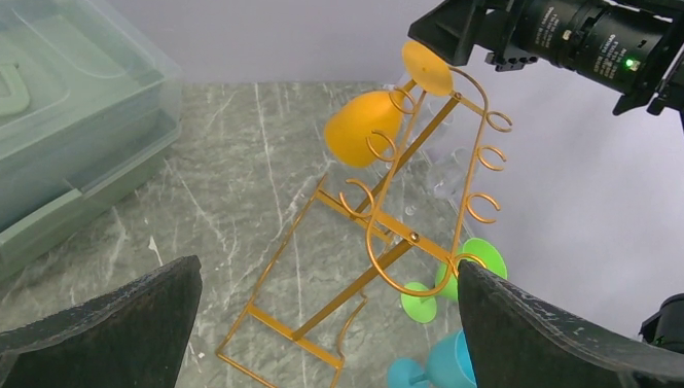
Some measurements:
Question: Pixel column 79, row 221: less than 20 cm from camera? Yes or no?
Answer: No.

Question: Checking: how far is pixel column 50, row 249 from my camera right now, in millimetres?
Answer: ~543 mm.

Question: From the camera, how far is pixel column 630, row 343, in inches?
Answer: ~3.1 in.

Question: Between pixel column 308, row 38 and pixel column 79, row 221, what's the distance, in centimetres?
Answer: ~50.8 cm.

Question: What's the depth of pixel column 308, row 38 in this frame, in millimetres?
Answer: ~837 mm.

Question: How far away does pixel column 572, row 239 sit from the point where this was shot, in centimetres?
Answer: ~81.6 cm.

